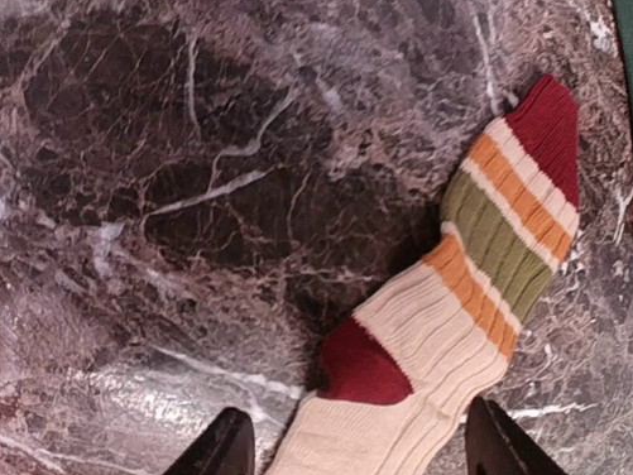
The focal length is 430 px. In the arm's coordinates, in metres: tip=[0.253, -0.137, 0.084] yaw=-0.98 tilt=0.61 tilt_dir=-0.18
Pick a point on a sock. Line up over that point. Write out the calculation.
Sock: at (407, 361)
Going straight down, the gripper lands at: (275, 340)
Offset right in the image ≈ 0.056 m
Offset up in the image ≈ -0.017 m
Image right, in the arm's axes = (cos(yaw), sin(yaw)) = (cos(-0.98), sin(-0.98)) = (0.557, -0.830)
Image up, in the arm's axes = (-sin(yaw), cos(yaw)) = (0.830, 0.557)
Move = offset right * image right + offset up * image up = 0.056 * (0.557, -0.830) + (-0.017) * (0.830, 0.557) = (0.017, -0.056) m
New position = tip + move = (0.253, -0.137) + (0.017, -0.056) = (0.270, -0.193) m
Distance to move = sqrt(0.017^2 + (-0.056)^2) = 0.059 m
Lined up already (within 0.02 m)? 0.059 >= 0.02, so no
